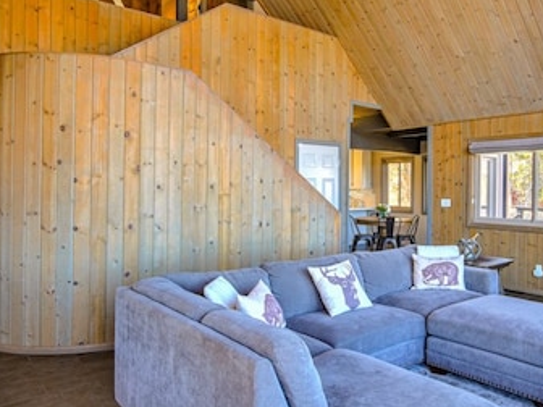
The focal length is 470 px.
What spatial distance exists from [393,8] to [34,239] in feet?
15.3

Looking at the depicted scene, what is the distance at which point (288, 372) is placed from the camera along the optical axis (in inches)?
73.6

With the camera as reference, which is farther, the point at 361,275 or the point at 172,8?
the point at 172,8

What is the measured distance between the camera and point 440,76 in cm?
619

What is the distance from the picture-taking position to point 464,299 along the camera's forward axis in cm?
381

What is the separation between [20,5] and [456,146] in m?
5.92

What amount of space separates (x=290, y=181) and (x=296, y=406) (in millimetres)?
3420

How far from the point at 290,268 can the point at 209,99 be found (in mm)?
1929

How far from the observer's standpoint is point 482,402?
2.01 metres

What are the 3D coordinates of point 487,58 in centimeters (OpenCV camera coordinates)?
(269, -181, 546)

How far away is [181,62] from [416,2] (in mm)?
2948

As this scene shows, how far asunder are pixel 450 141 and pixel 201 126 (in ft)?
13.5

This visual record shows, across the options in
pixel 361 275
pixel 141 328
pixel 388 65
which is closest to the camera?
pixel 141 328

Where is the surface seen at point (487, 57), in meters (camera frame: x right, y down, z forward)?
(2.68, -1.82, 5.44)

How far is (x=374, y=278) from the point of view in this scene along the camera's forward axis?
401cm

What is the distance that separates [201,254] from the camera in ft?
15.4

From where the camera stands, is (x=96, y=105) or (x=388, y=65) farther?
(x=388, y=65)

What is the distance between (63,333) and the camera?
4.30 metres

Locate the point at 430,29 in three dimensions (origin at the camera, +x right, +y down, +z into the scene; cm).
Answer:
(201, -219, 561)

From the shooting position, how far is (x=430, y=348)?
343 centimetres

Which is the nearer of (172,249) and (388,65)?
(172,249)

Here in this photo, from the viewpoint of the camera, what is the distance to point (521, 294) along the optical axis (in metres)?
5.93

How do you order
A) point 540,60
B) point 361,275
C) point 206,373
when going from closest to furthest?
point 206,373, point 361,275, point 540,60
